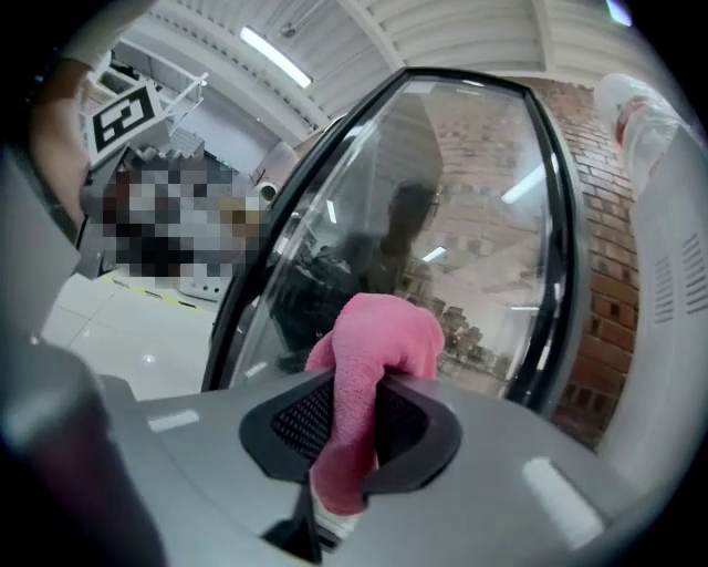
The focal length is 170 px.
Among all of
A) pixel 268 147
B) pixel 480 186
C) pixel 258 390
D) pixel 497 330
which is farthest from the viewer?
pixel 268 147

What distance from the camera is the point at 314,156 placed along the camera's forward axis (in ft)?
0.691

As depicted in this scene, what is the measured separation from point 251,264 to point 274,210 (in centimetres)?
7.8

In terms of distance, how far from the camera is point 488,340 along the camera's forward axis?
383mm

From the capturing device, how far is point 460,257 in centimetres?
48.3

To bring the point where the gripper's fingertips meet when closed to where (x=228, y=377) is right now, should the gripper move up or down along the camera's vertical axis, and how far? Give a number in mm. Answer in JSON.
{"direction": "down", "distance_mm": 80}

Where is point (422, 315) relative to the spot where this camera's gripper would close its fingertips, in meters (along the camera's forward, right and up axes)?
(0.004, 0.052, 0.032)

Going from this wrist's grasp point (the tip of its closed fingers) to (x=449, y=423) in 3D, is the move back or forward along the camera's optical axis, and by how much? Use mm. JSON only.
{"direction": "back", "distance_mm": 64}

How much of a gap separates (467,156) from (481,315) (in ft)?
2.209

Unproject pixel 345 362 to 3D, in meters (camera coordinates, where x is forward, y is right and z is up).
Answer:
(0.087, -0.006, -0.043)

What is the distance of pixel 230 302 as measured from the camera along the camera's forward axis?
0.189 m

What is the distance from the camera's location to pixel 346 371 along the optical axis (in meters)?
0.083

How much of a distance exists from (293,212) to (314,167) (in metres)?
0.076

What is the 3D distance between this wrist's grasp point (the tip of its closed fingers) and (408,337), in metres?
0.045

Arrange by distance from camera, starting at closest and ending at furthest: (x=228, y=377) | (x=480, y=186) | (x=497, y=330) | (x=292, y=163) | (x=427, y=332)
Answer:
(x=427, y=332) → (x=228, y=377) → (x=497, y=330) → (x=480, y=186) → (x=292, y=163)

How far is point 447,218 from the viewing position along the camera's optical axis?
539 mm

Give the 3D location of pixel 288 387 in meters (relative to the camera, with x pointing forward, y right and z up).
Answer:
(0.071, -0.033, -0.049)

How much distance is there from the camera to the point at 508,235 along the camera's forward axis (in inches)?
15.95

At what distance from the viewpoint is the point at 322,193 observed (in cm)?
23.0

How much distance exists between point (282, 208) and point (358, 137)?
190mm

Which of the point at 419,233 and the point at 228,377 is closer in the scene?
the point at 228,377

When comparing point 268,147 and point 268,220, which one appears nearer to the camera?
point 268,220

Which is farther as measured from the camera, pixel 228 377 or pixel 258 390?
pixel 228 377

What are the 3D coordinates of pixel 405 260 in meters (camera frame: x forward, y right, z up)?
(0.574, 0.173, 0.086)

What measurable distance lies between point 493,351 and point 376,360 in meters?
0.486

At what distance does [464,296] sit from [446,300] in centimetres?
5.5

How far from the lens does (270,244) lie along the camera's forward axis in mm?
206
